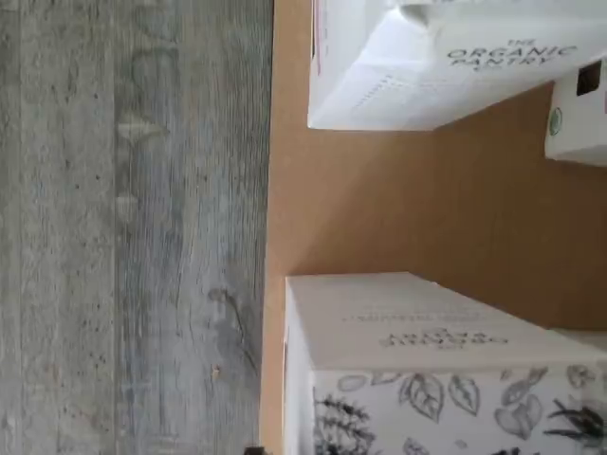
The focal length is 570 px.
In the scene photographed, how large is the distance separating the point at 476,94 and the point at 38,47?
27.6 centimetres

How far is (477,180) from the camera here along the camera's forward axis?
30.1cm

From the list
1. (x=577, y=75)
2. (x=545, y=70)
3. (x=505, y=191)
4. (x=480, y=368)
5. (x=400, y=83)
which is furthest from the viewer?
(x=505, y=191)

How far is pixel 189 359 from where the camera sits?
0.366 metres

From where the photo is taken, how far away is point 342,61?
17.4cm

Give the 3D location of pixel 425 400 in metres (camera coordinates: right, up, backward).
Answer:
(0.023, -0.033, -0.116)

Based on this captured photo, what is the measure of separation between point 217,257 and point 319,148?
11.1cm

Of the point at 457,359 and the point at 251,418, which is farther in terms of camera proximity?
the point at 251,418

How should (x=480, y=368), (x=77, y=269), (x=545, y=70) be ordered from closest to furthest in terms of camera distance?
(x=480, y=368)
(x=545, y=70)
(x=77, y=269)

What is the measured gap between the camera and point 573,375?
0.118 meters

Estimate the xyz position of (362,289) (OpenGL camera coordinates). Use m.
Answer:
(0.021, -0.021, -0.235)

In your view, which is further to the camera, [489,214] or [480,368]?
[489,214]

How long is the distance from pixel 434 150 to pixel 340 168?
50 mm

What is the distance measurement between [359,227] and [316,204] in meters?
0.026

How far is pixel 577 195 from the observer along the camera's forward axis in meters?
0.304

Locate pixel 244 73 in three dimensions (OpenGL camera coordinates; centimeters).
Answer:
(-4.2, 10.3, -35.9)

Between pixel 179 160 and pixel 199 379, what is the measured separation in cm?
14.0

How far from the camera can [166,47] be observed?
352 mm

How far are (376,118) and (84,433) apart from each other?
0.267 metres

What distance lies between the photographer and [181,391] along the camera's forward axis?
36.7 cm

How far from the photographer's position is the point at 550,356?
0.400 ft

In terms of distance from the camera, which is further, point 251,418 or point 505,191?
point 251,418

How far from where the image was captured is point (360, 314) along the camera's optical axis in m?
0.175
